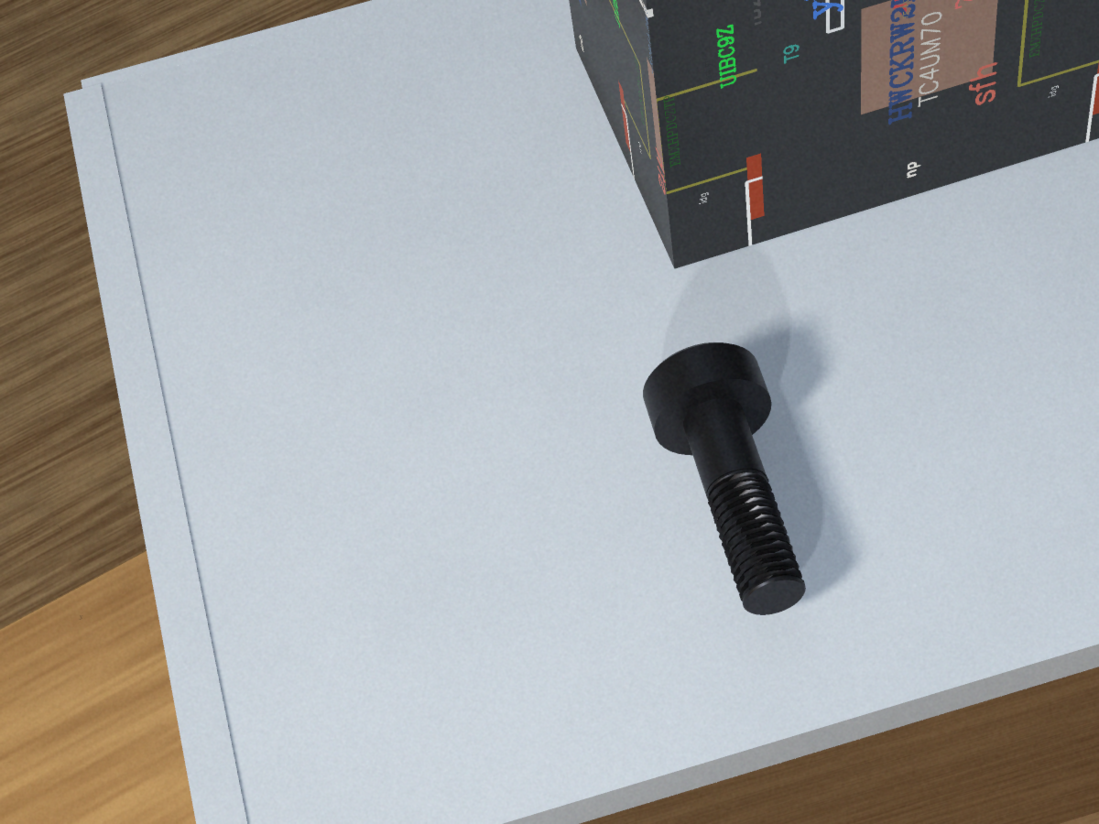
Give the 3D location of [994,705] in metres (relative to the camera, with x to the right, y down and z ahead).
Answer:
(0.097, 0.064, 0.456)

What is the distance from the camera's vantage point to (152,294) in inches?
17.44

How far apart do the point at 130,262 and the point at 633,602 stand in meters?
0.140

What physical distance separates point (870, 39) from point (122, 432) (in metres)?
1.652

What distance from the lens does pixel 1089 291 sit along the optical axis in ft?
1.361

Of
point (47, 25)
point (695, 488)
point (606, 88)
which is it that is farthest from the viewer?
point (47, 25)

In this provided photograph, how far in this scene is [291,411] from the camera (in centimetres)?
42.0

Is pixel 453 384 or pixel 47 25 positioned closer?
pixel 453 384

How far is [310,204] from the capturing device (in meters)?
0.453

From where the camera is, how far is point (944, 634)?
1.227 feet

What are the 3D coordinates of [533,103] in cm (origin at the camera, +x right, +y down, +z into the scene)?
(-0.4, -6.8, 46.3)

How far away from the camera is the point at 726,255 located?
431mm

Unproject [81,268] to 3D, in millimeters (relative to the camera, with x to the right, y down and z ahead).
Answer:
(-471, -144, 2105)

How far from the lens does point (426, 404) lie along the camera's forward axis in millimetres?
418

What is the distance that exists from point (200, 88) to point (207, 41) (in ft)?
6.082

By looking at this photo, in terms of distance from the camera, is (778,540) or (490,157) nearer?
(778,540)

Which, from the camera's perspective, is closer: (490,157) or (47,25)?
(490,157)

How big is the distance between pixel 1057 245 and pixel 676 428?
91mm

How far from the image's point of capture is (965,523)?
387mm

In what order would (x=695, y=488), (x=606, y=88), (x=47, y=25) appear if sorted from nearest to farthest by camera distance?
(x=695, y=488) → (x=606, y=88) → (x=47, y=25)

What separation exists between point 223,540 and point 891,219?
0.494 ft

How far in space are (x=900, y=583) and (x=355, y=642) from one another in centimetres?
10.0

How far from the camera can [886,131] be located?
415 mm
